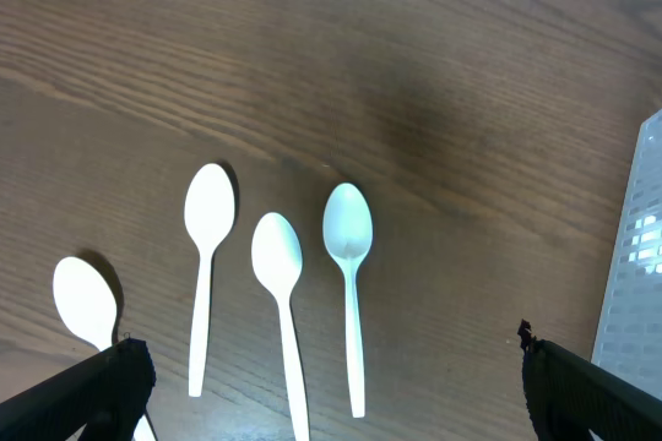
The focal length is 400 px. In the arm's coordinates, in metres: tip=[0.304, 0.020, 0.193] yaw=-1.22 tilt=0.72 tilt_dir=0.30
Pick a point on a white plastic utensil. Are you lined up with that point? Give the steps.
White plastic utensil: pixel (211, 194)
Going straight down, the gripper lands at: (317, 339)
Gap right in the image ≈ -0.084 m
Gap up in the image ≈ 0.105 m
Image right, in the arm's axes = (cos(yaw), sin(yaw)) = (cos(-1.22), sin(-1.22)) = (0.344, -0.939)
Image up, in the arm's axes = (-sin(yaw), cos(yaw)) = (0.939, 0.344)
Move = gap right · image right + gap up · image up = -0.084 · (0.344, -0.939) + 0.105 · (0.939, 0.344) = (0.070, 0.115) m
Goal = tip + move = (0.304, 0.020) + (0.070, 0.115) = (0.374, 0.135) m
Length of the move = √(0.070² + 0.115²) = 0.135 m
Lined up (within 0.02 m)? 0.135 ≥ 0.02, so no
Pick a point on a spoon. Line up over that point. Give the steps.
Spoon: pixel (347, 227)
Going straight down, the gripper lands at: (317, 339)
Gap right in the image ≈ 0.020 m
Gap up in the image ≈ 0.082 m
Image right, in the arm's axes = (cos(yaw), sin(yaw)) = (cos(-1.22), sin(-1.22)) = (0.344, -0.939)
Image up, in the arm's axes = (-sin(yaw), cos(yaw)) = (0.939, 0.344)
Move = gap right · image right + gap up · image up = 0.020 · (0.344, -0.939) + 0.082 · (0.939, 0.344) = (0.084, 0.009) m
Goal = tip + move = (0.304, 0.020) + (0.084, 0.009) = (0.388, 0.029) m
Length of the move = √(0.084² + 0.009²) = 0.084 m
Lined up before moving (within 0.02 m)? 0.084 ≥ 0.02, so no
